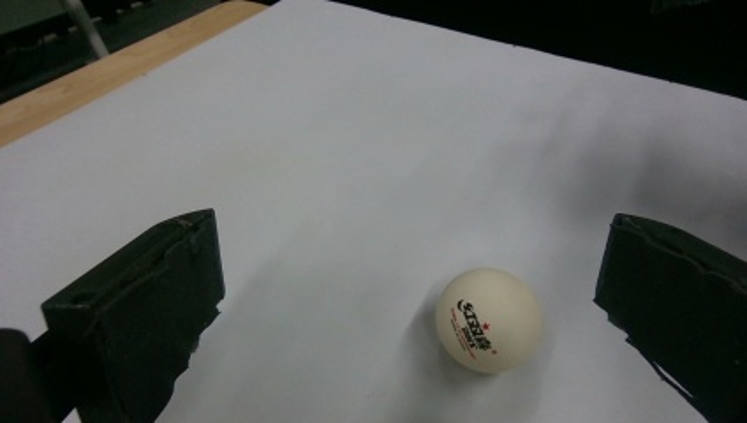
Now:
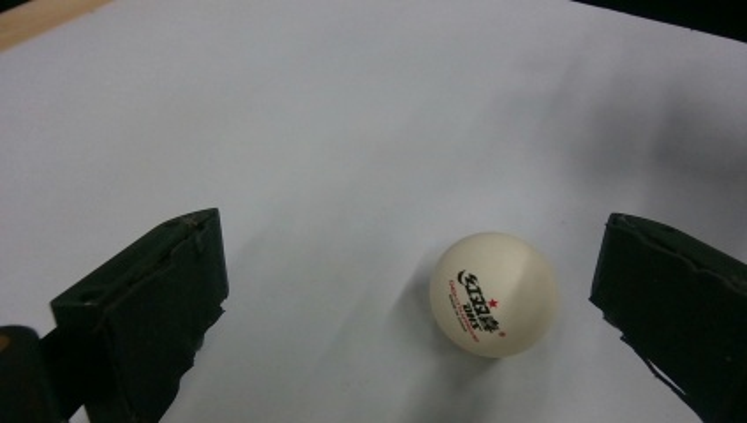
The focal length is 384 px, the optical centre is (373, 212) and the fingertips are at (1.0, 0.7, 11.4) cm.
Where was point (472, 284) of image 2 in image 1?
[469, 310]
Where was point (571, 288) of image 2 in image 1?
[559, 315]
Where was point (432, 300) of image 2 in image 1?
[438, 325]
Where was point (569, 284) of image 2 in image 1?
[558, 312]
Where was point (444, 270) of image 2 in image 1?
[447, 300]
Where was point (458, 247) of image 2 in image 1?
[458, 280]
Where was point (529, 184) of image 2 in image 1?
[522, 224]
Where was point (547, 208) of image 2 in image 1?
[538, 246]
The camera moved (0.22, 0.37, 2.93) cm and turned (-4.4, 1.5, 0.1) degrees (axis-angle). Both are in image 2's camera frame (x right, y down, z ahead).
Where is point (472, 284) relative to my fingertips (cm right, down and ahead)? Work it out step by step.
Match in image 1: (469, 310)
Lens distortion: small
With the camera's turn undone = (469, 310) rotated by (4.4, -1.5, -0.1) degrees = (457, 278)
Disparity in x = 457 - 472 = -15 px
Pixels from centre = 457 - 373 = 84 px
Depth = (focal length * move right - pixels from centre * move ahead) / disparity = (384 * 0.22 - 84 * 2.93) / (-15) = (84.48 - 246.12) / (-15) = -161.64 / (-15) = 10.8 cm
Right of the camera = (x - centre x) * depth / focal length = (472 - 373) * 10.8 / 384 = 2.8 cm
Down from the camera = (y - centre y) * depth / focal length = (284 - 212) * 10.8 / 384 = 2.0 cm
From the fingertips = (right, down, depth) - fingertips = (2.8, 2.0, 10.8) - (1.0, 0.7, 11.4) = (1.8, 1.3, -0.6) cm
Between the fingers? maybe
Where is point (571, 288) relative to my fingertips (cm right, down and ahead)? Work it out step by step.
Match in image 1: (559, 315)
Lens distortion: small
With the camera's turn undone = (559, 315) rotated by (4.4, -1.5, -0.1) degrees = (544, 283)
Disparity in x = 544 - 571 = -27 px
Pixels from centre = 544 - 373 = 171 px
Depth = (focal length * move right - pixels from centre * move ahead) / disparity = (384 * 0.22 - 171 * 2.93) / (-27) = (84.48 - 501.03) / (-27) = -416.55 / (-27) = 15.4 cm
Right of the camera = (x - centre x) * depth / focal length = (571 - 373) * 15.4 / 384 = 7.9 cm
Down from the camera = (y - centre y) * depth / focal length = (288 - 212) * 15.4 / 384 = 3.0 cm
From the fingertips = (right, down, depth) - fingertips = (7.9, 3.0, 15.4) - (1.0, 0.7, 11.4) = (6.9, 2.3, 4.0) cm
Between the fingers? no
